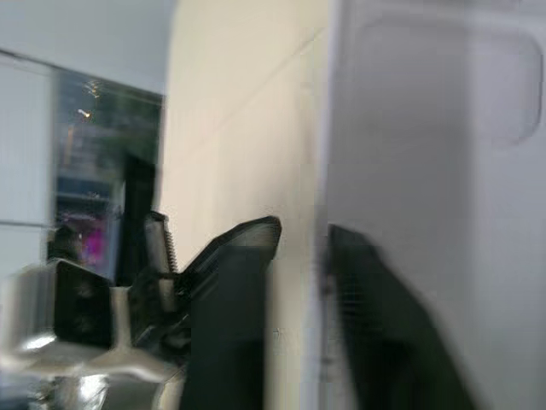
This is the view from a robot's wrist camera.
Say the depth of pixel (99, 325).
17 cm from the camera.
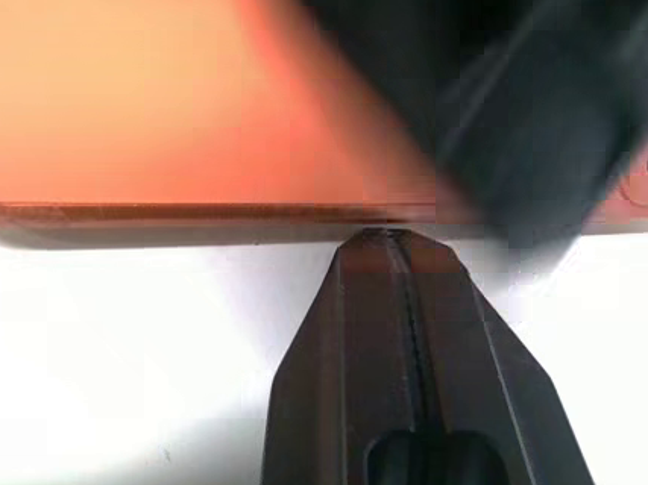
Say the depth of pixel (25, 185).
7 cm from the camera.
